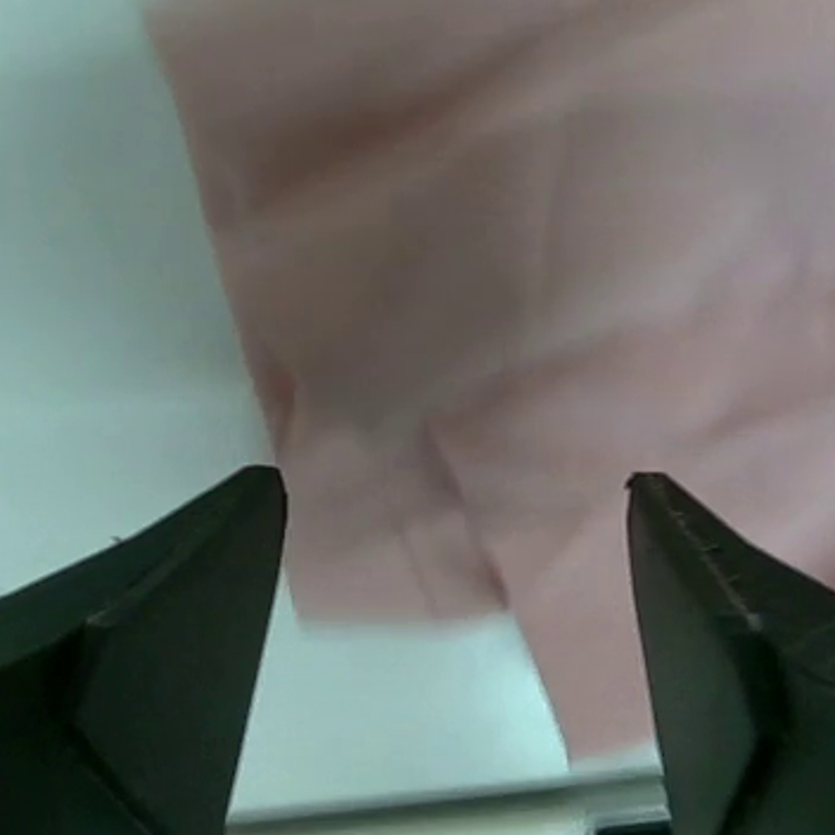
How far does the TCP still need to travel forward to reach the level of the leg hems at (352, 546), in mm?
about 38 mm
